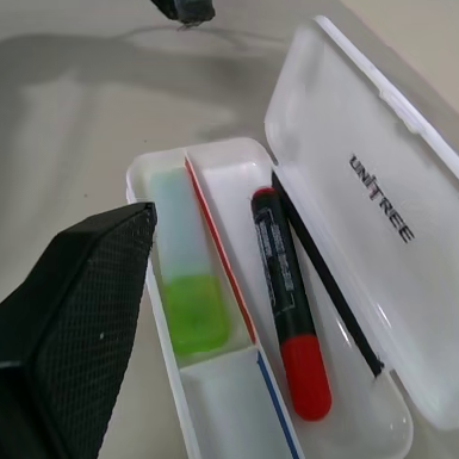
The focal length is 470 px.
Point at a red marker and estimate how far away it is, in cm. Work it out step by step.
Position in the image: (298, 340)
Endpoints: (272, 308), (307, 300)
Size in pixels = √((307 - 272)² + (308 - 300)²) = 36 px
Physical size ≈ 1.7 cm
Depth = focal length × physical size / size in pixels = 470 × 1.7 / 36 = 22.2 cm
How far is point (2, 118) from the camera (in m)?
0.327
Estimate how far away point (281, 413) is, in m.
0.202
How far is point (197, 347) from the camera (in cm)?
21.9
